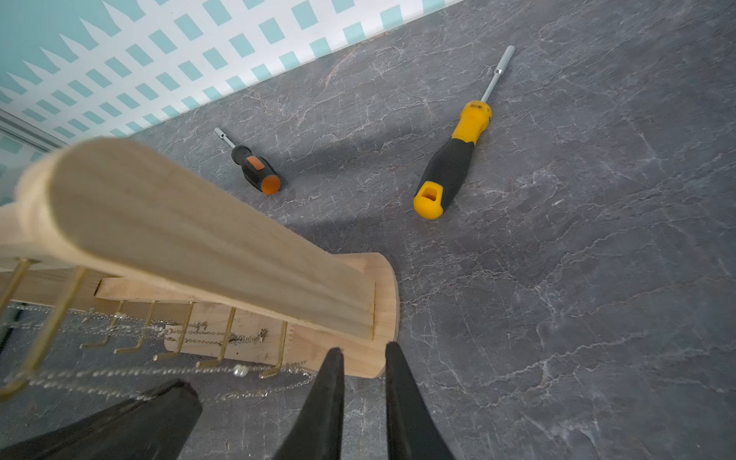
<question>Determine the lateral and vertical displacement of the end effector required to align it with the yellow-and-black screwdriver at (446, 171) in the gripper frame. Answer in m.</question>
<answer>right 0.068 meters, up 0.028 meters</answer>
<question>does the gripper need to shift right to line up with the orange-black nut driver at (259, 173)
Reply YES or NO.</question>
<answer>NO</answer>
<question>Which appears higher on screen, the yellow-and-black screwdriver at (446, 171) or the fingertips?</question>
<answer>the yellow-and-black screwdriver at (446, 171)</answer>
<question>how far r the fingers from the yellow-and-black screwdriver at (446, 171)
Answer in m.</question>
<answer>approx. 0.163 meters</answer>
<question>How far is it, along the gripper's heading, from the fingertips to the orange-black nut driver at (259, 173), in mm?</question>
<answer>approx. 228 millimeters</answer>
